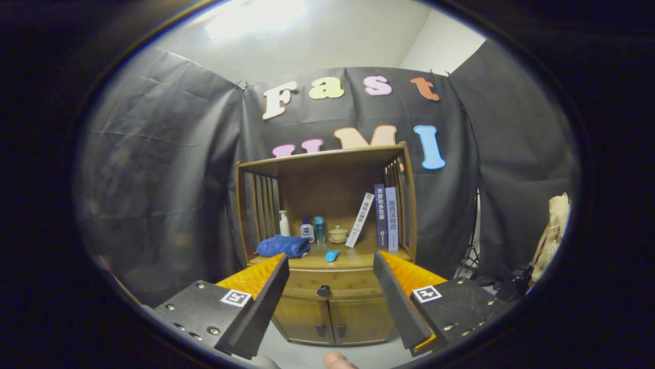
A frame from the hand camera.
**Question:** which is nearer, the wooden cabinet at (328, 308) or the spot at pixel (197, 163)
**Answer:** Looks like the wooden cabinet at (328, 308).

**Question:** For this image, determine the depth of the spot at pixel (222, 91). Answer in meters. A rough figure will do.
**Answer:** Somewhere near 0.83m.

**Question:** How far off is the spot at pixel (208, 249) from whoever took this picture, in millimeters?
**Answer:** It's roughly 635mm from the lens.

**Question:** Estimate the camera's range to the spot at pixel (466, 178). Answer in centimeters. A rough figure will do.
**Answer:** Close to 80cm.

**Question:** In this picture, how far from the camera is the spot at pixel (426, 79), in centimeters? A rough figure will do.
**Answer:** It's 87cm away.

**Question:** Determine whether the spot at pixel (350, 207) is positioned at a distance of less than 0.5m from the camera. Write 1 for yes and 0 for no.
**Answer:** 0

